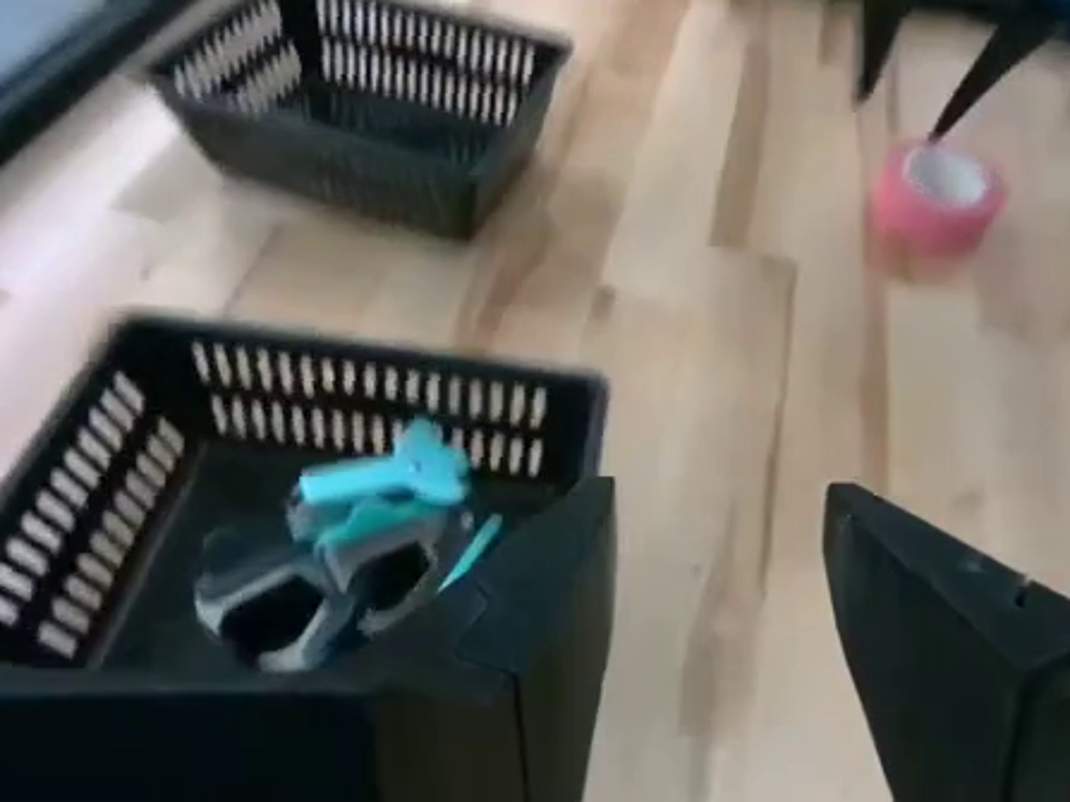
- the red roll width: 2.2 inches
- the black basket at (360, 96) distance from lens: 15.8 inches
